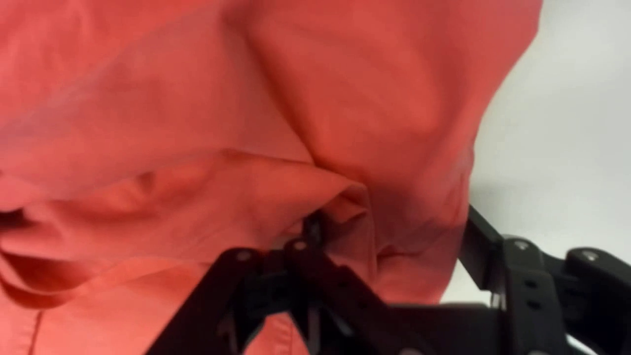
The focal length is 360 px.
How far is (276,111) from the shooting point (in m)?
0.137

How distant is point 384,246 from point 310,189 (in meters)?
0.040

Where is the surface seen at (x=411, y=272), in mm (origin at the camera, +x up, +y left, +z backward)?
(-39, -40, -153)

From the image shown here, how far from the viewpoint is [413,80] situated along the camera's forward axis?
13.1cm

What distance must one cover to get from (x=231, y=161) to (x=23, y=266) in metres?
0.111

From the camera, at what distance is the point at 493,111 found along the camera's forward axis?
0.163 meters

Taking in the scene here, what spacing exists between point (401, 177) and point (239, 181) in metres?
0.063

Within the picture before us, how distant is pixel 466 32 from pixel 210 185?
0.358ft

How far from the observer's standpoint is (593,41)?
0.506 feet

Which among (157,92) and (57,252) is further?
(57,252)

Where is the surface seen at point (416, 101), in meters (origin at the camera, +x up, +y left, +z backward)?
(0.028, -0.036, -0.132)

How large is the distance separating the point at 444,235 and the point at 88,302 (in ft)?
0.611

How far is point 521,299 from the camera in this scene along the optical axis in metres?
0.089

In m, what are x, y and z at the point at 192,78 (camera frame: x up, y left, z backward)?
(0.035, 0.044, -0.126)

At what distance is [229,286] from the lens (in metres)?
0.101

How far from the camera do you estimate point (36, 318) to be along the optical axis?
7.83 inches

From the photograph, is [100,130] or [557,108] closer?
[100,130]

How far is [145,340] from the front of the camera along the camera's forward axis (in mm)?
195

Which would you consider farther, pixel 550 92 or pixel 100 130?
pixel 550 92

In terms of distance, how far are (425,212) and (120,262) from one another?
14.6cm

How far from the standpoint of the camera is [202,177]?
5.73 inches
